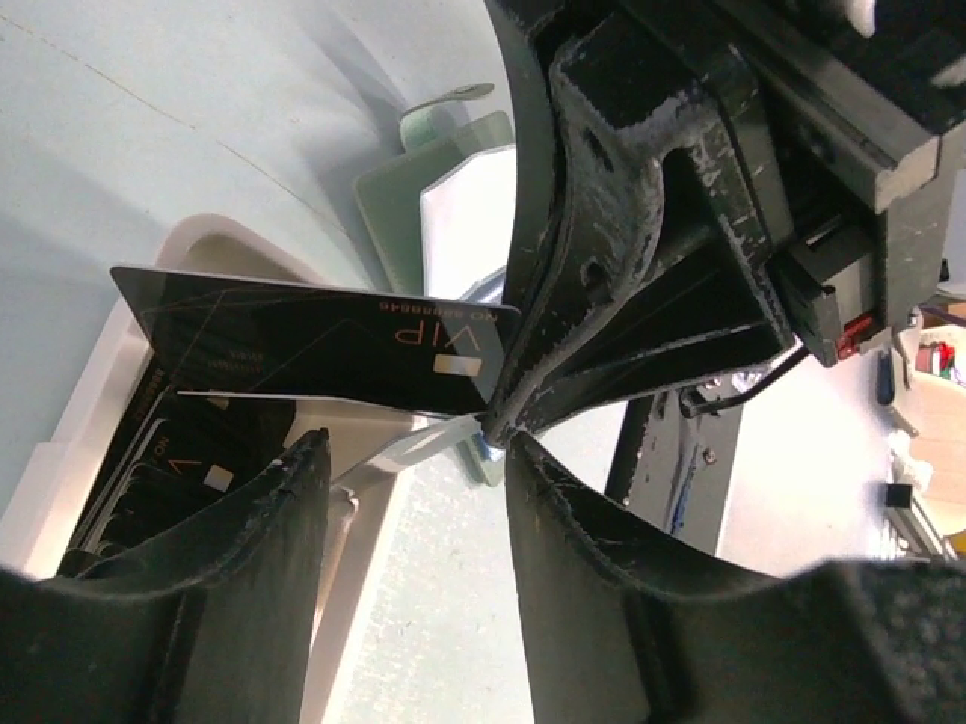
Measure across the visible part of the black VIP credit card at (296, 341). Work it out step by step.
True size ≈ 8.1 cm
Edges: (140, 326), (503, 361)
Size in pixels = √((503 − 140)² + (361 − 326)²) = 365 px
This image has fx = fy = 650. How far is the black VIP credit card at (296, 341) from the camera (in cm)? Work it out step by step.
Depth = focal length × true size / size in pixels = 650 × 8.1 / 365 = 14.4 cm
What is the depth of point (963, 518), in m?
1.151
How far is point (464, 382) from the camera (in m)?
0.154
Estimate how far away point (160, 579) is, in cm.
6.7
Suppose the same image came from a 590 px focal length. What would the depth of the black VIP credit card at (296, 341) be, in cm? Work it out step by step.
Depth = focal length × true size / size in pixels = 590 × 8.1 / 365 = 13.1 cm
